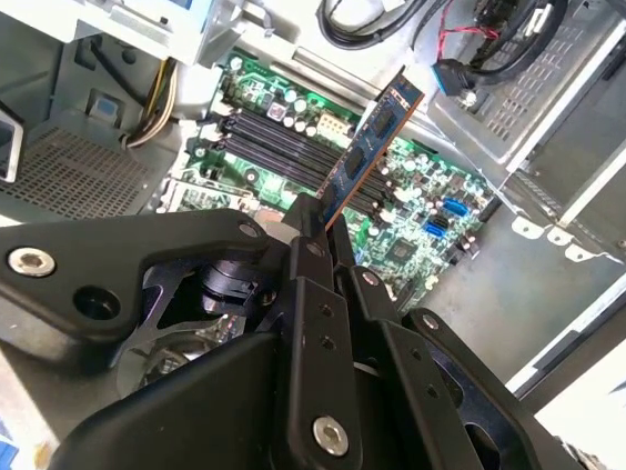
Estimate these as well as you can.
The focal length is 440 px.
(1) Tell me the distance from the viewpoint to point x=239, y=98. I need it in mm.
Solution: About 318 mm.
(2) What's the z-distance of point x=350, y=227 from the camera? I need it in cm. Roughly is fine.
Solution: The camera is 37 cm from point x=350, y=227.
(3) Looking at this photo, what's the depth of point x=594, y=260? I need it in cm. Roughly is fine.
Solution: It's about 27 cm away.
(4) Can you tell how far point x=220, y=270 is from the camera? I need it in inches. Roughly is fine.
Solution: Estimated at 4 in.
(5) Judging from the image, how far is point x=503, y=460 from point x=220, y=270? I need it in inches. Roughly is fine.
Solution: 3 in
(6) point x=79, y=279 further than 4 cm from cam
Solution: Yes.
